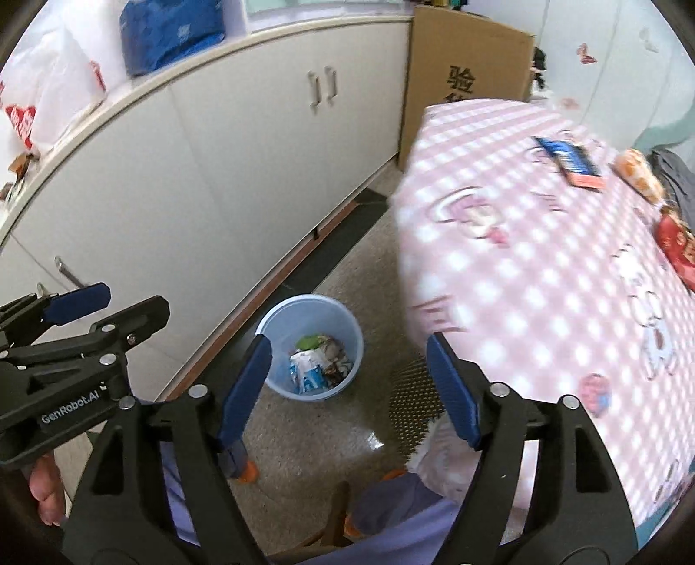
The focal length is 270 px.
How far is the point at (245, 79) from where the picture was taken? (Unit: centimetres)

42.0

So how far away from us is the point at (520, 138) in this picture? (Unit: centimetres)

22.6

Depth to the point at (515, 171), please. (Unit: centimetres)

19.2

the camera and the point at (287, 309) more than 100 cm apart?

nope

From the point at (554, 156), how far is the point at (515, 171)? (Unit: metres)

0.084

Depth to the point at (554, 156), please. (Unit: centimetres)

20.7

